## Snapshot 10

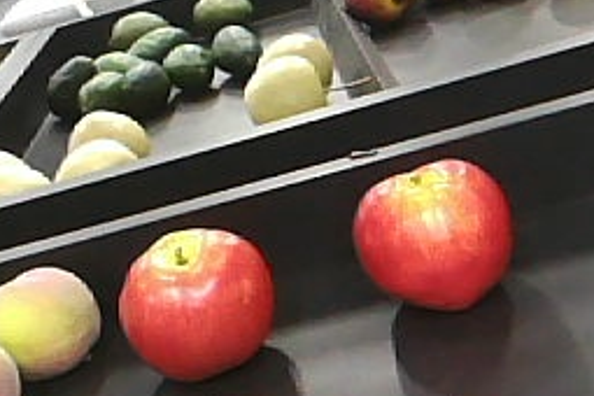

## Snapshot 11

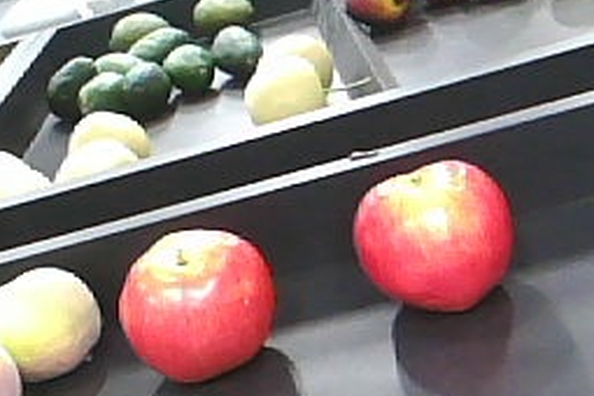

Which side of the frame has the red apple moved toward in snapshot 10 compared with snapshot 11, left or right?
right
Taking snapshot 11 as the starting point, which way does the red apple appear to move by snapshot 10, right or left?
right
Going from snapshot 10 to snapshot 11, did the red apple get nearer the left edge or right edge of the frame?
left edge
